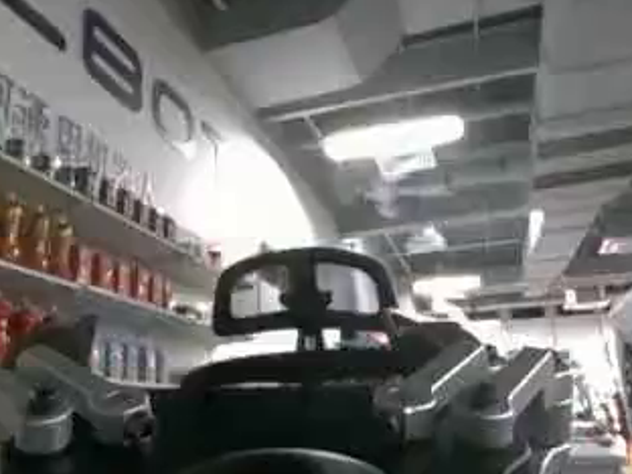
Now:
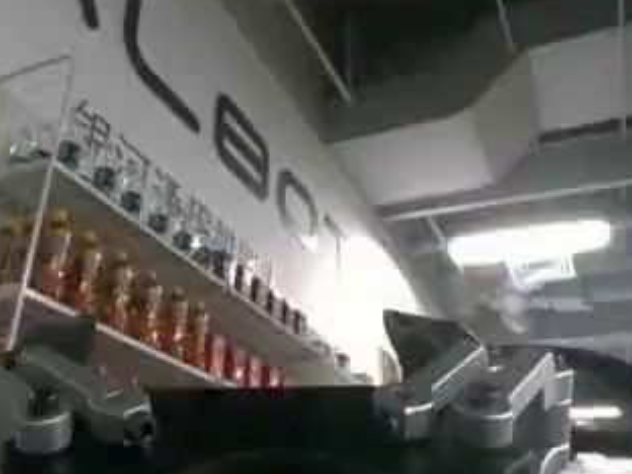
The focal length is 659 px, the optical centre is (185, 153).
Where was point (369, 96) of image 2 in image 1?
[242, 3]
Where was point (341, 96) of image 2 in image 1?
[214, 3]
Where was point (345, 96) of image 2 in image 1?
[218, 4]
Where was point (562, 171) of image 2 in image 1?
[423, 72]
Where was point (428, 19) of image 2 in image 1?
out of view
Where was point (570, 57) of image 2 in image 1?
out of view
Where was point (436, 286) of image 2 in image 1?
[317, 182]
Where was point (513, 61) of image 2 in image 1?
out of view
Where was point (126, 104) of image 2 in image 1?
out of view
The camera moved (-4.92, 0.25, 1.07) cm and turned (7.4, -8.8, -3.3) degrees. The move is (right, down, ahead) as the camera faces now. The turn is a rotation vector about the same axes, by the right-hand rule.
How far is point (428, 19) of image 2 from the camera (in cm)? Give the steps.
Same point in image 1: out of view, so can't triangulate
Depth by eye ≈ 180.4 cm
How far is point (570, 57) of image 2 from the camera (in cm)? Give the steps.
Same point in image 1: out of view, so can't triangulate
Depth by eye ≈ 162.5 cm
